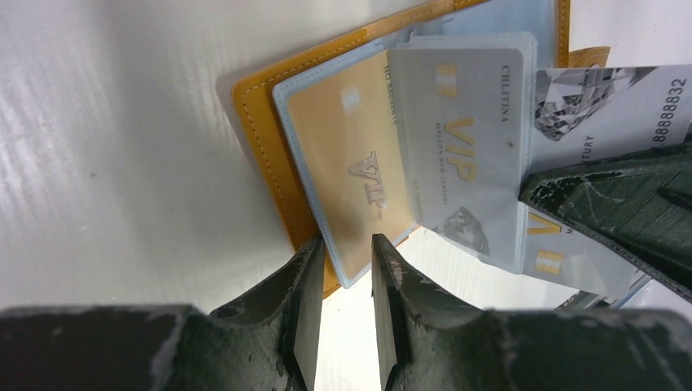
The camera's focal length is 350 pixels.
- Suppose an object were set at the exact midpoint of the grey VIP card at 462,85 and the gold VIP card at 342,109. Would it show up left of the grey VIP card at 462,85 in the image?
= yes
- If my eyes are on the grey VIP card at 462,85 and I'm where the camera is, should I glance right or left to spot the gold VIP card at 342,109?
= left
